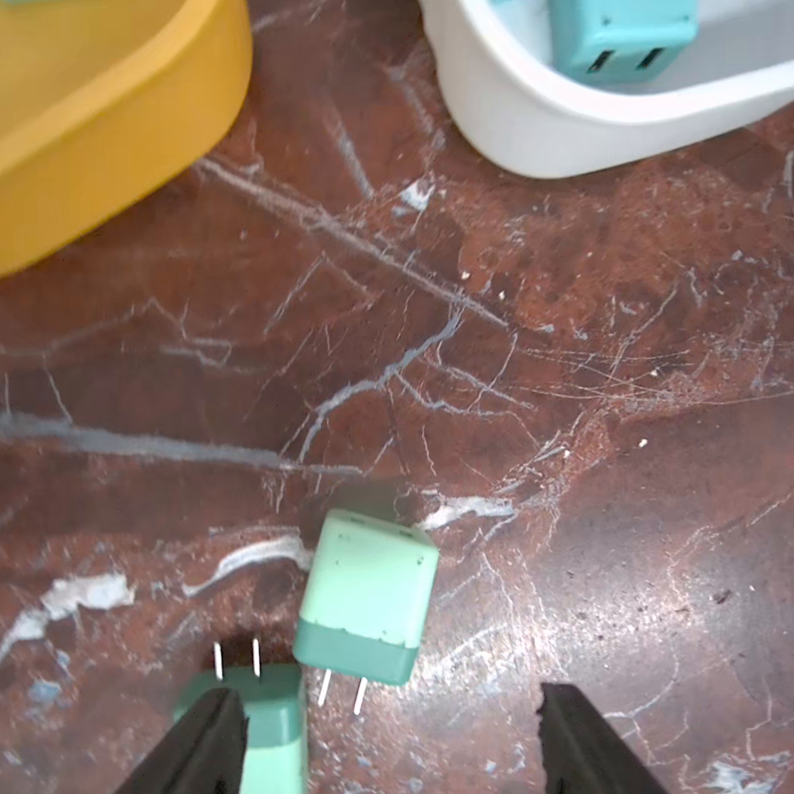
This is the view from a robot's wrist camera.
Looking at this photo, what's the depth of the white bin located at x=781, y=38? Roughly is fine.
185 millimeters
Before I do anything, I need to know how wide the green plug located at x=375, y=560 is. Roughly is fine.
40 millimeters
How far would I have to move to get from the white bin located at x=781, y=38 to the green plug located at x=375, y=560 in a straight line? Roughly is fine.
232 millimeters
